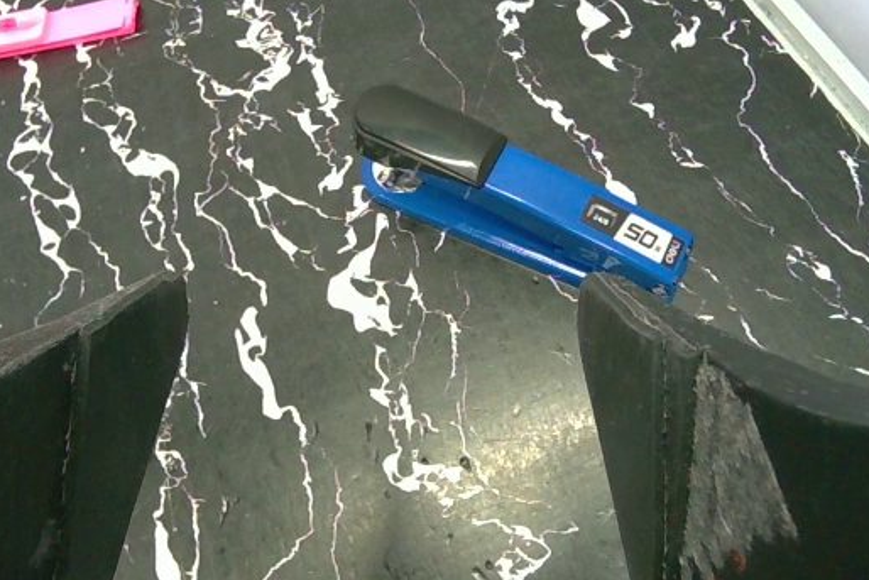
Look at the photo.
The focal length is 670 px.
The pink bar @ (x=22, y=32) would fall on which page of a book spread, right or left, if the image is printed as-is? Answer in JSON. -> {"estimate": "left"}
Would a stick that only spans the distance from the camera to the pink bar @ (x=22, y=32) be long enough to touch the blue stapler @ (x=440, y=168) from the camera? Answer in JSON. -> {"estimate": "yes"}
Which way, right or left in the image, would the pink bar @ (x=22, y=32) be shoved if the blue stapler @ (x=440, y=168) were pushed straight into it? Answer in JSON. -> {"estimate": "left"}
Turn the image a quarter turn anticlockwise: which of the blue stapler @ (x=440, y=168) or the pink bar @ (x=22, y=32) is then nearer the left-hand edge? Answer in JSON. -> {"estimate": "the pink bar"}
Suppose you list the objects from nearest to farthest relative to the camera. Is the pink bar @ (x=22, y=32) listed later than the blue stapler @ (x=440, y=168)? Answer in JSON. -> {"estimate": "yes"}
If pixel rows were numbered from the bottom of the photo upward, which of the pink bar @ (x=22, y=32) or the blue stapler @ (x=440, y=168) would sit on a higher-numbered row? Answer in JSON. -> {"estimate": "the pink bar"}
